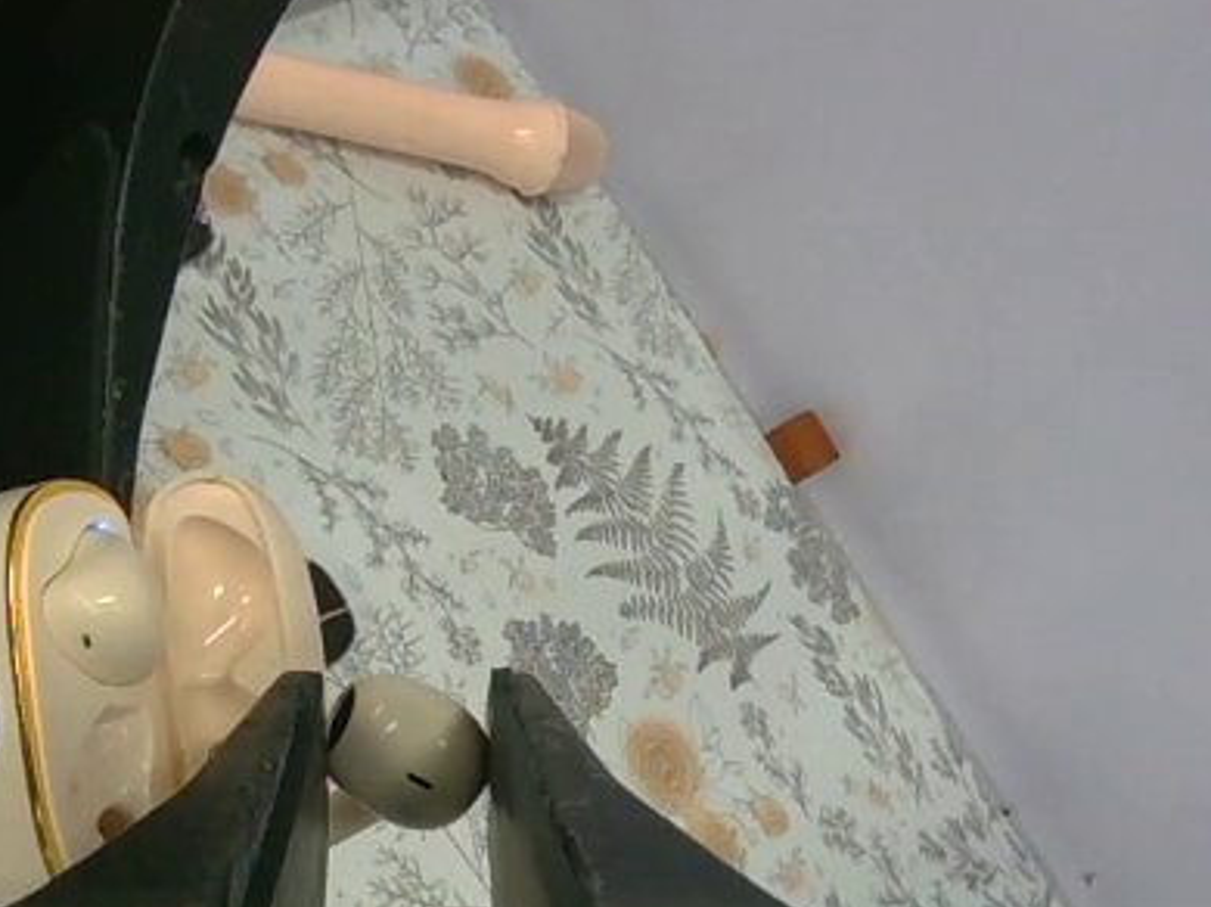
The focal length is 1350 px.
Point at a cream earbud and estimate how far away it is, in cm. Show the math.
Location: (405, 740)
Opposite edges: (408, 681), (408, 827)
Apparent size = 827 - 681 = 146 px
Physical size: about 1.5 cm
Depth = focal length * physical size / apparent size = 1350 * 1.5 / 146 = 13.9 cm
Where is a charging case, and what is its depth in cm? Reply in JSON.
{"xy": [94, 743], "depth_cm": 15.8}
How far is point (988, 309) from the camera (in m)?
0.617
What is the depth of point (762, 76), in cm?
66.7
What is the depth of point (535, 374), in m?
0.645
